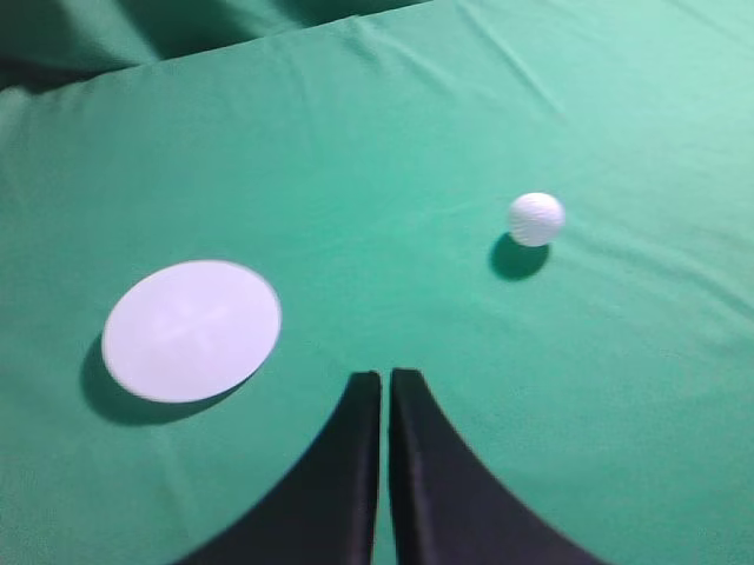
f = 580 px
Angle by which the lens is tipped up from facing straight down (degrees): 40
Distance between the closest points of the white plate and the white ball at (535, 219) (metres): 0.177
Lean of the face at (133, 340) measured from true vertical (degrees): 81
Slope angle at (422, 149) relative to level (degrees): 0
